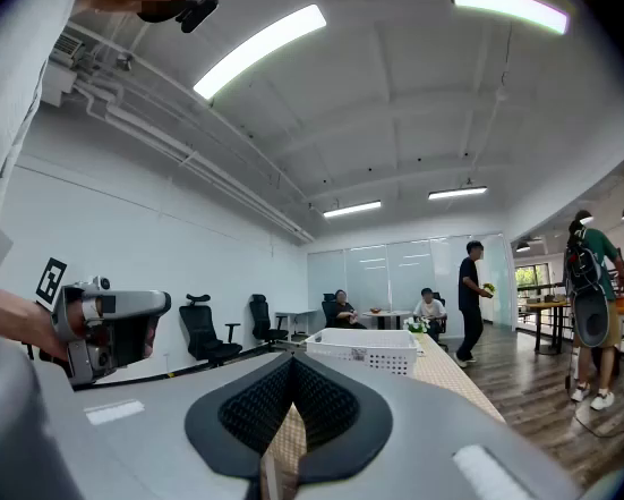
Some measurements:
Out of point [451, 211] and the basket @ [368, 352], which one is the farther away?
point [451, 211]
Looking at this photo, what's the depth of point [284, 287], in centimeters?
399.2 centimeters
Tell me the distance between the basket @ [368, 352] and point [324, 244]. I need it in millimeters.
4452 millimeters
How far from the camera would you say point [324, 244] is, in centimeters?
488.2 centimeters
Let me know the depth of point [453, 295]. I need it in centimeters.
318.4 centimeters
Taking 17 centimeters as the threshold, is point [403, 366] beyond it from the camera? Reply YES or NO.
YES
